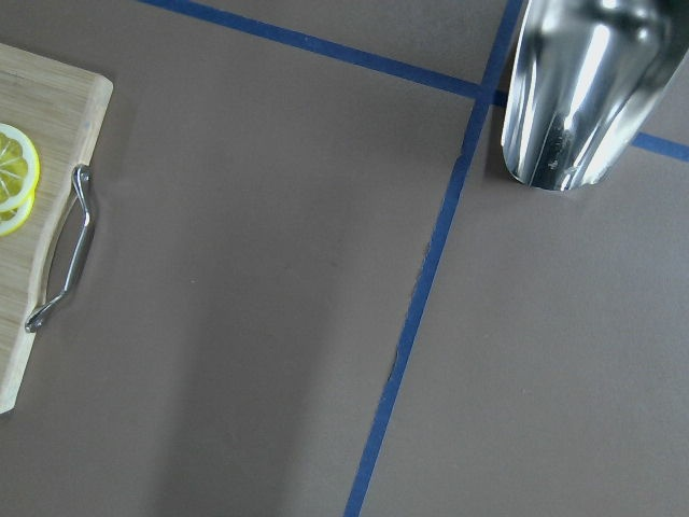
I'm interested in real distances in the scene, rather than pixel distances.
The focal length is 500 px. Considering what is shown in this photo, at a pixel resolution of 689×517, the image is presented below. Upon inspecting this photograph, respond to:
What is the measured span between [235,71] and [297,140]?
65 millimetres

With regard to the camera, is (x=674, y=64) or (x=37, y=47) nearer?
(x=674, y=64)

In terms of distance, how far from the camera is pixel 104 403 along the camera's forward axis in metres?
0.348

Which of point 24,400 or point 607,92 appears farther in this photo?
point 24,400

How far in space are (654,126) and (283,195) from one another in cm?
25.2

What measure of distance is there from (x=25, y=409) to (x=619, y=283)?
1.377 ft

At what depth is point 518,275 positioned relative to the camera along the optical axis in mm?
334

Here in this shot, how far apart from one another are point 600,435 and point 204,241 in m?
0.299

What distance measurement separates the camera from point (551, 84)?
1.016ft

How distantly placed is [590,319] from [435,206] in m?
0.128

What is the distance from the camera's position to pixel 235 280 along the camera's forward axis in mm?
344

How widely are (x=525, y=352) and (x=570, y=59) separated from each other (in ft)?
0.620

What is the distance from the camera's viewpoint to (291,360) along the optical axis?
1.122ft

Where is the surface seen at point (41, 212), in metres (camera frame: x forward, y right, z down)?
(0.333, -0.204, -0.030)

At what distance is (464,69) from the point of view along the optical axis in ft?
1.100

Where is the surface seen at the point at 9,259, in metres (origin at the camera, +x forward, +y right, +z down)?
(0.334, -0.227, 0.001)

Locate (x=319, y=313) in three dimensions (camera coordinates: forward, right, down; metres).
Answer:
(0.341, -0.018, 0.039)

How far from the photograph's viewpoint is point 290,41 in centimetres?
34.1

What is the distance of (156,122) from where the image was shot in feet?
1.133

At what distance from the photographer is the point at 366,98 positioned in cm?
33.8
